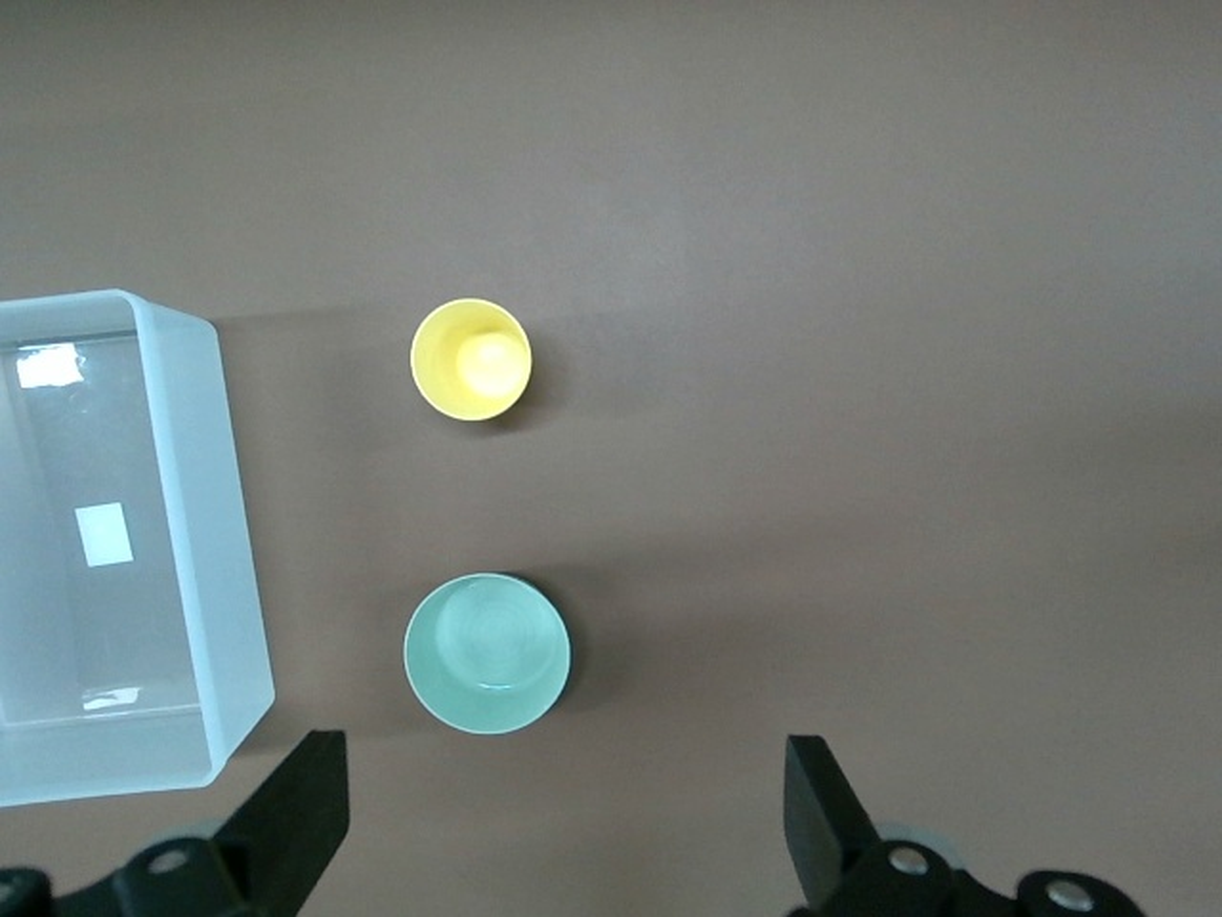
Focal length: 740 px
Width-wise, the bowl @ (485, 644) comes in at 12.3 cm.
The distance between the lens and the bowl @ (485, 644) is 58.1 cm.
